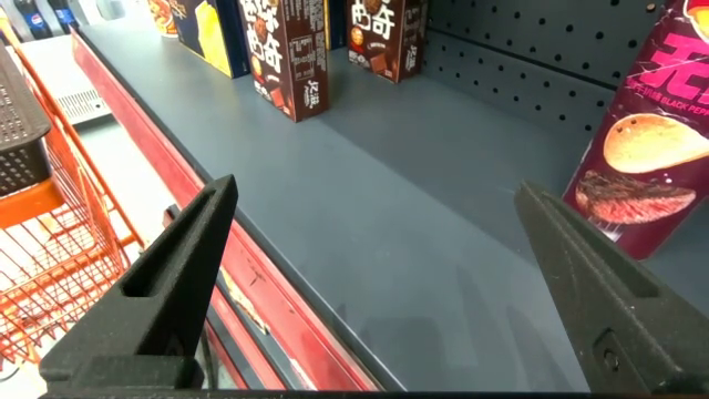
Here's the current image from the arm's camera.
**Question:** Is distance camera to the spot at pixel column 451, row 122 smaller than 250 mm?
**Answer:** No

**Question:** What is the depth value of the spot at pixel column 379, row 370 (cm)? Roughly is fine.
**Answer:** About 21 cm

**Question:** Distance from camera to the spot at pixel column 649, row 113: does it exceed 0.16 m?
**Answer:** Yes

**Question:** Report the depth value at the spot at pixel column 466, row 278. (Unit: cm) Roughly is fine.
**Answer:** About 25 cm

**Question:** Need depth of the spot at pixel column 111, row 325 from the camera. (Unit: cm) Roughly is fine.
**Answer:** About 7 cm

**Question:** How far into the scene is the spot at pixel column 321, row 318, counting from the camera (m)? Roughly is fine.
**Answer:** About 0.23 m

